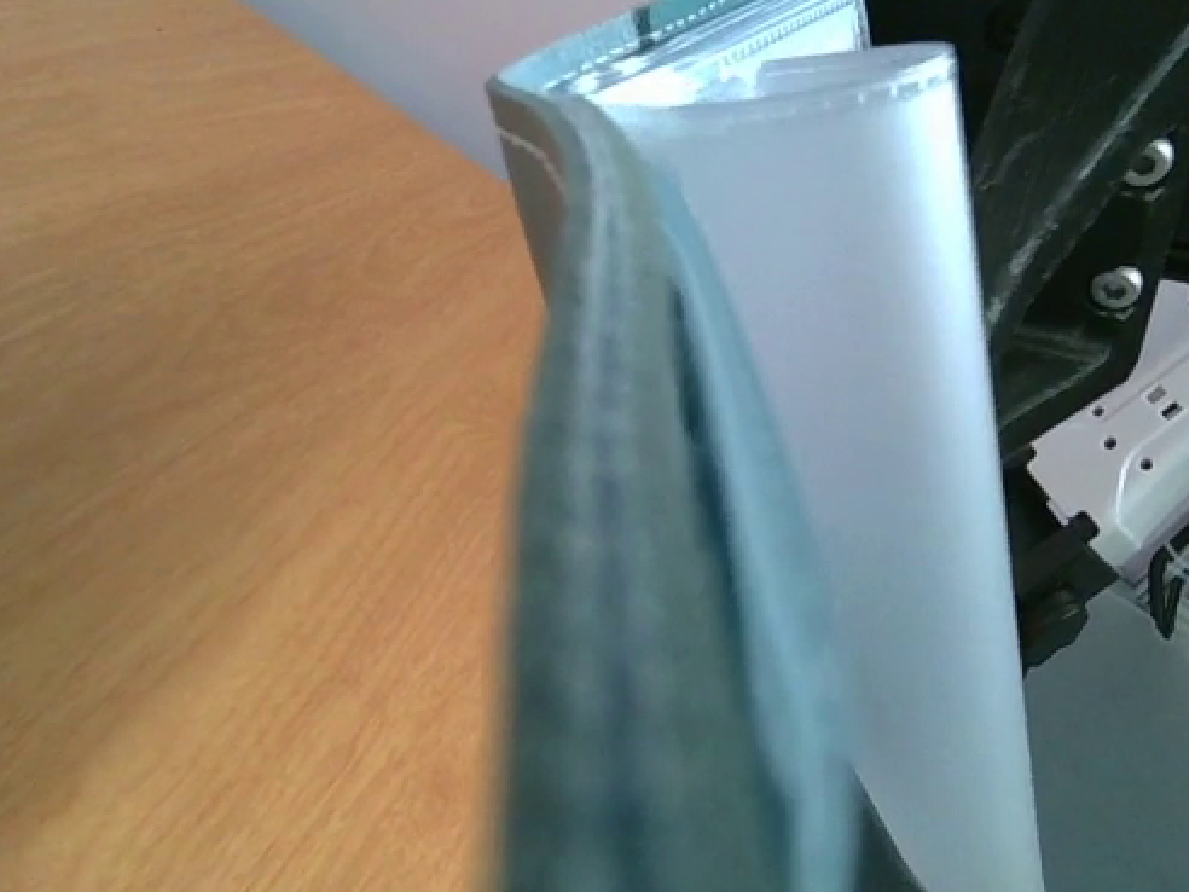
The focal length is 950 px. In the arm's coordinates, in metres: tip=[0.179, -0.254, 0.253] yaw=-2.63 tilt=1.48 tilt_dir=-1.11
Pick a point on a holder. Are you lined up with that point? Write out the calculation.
Holder: pixel (660, 632)
Going straight down, the gripper lands at: (731, 739)
Error right in the image ~ -0.018 m
Error up in the image ~ -0.011 m (measured in the arm's xy plane; from this camera angle, the point appears above the landing spot)
Image right, in the arm's axes = (cos(yaw), sin(yaw)) = (cos(-2.63), sin(-2.63)) = (-0.872, -0.490)
Image up, in the arm's axes = (-sin(yaw), cos(yaw)) = (0.490, -0.872)
Move = error right * image right + error up * image up = -0.018 * (-0.872, -0.490) + (-0.011) * (0.490, -0.872) = (0.010, 0.018) m
New position = tip + move = (0.179, -0.254) + (0.010, 0.018) = (0.189, -0.236) m
Length of the move = sqrt(0.010**2 + 0.018**2) = 0.021 m
Lined up (within 0.02 m)? 0.021 >= 0.02, so no
